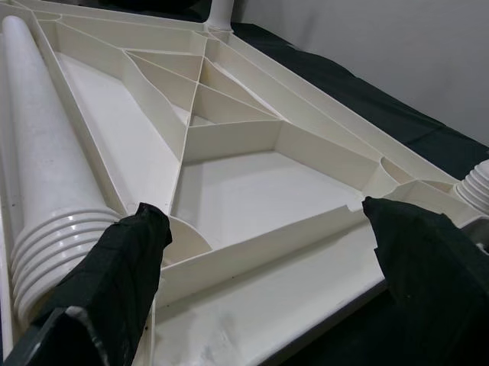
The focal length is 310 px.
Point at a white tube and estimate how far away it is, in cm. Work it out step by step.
Pixel: (218, 22)
Edges: (210, 13), (231, 15)
Size in pixels = √((231 − 210)² + (15 − 13)²) = 21 px
Real size ≈ 3.4 cm
Depth = focal length × real size / size in pixels = 310 × 3.4 / 21 = 50.2 cm
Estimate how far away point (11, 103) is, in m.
0.210
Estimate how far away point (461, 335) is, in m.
0.062
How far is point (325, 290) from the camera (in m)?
0.180
